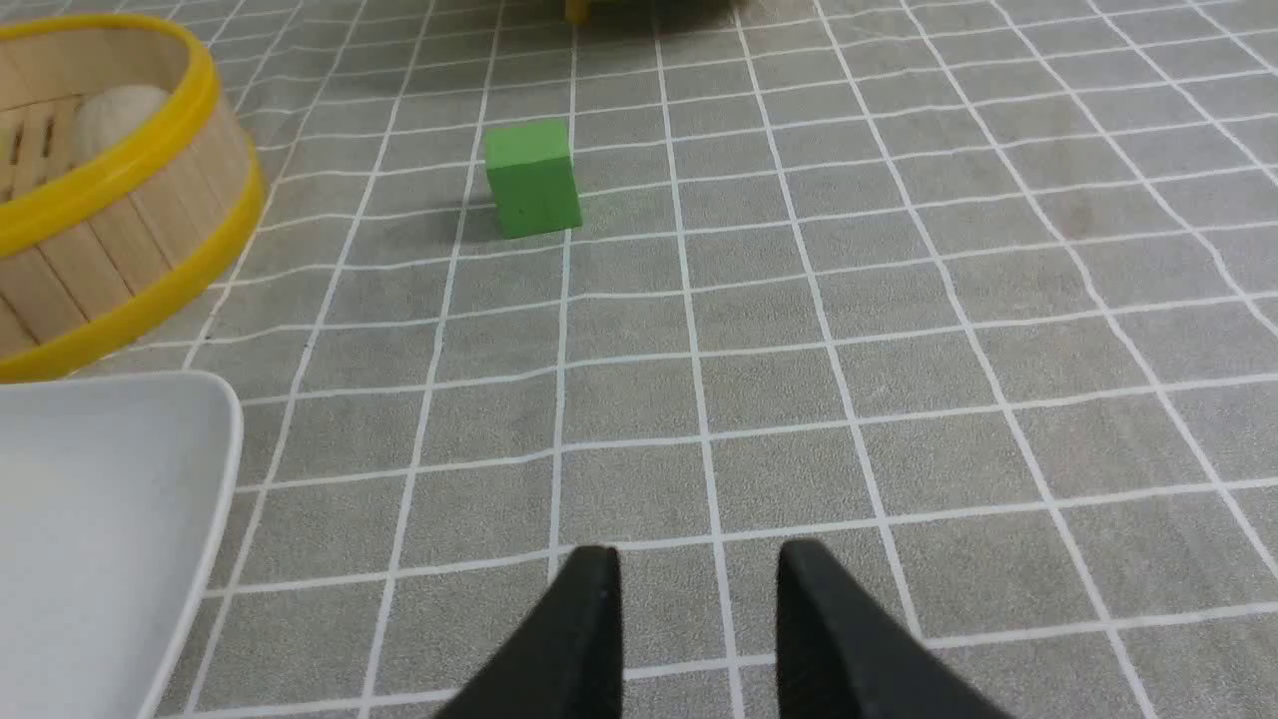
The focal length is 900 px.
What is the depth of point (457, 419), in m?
0.321
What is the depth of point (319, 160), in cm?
47.4
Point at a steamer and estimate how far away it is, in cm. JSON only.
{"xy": [121, 249], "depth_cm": 35.8}
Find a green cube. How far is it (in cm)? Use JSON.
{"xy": [531, 178], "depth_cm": 38.5}
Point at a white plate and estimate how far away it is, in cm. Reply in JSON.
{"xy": [91, 518], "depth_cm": 29.3}
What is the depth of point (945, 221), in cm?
38.0
